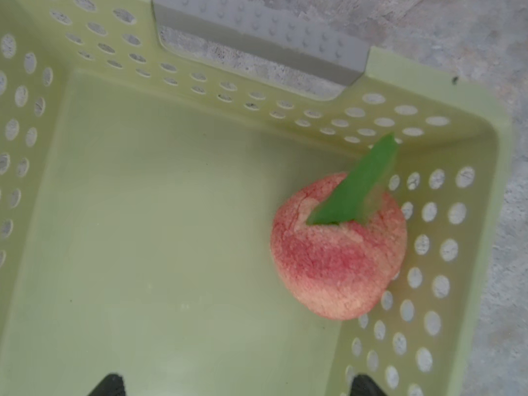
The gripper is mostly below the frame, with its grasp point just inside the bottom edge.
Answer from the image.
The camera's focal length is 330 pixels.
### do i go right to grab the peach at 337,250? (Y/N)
Y

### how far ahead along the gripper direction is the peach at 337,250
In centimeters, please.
6.3 centimetres

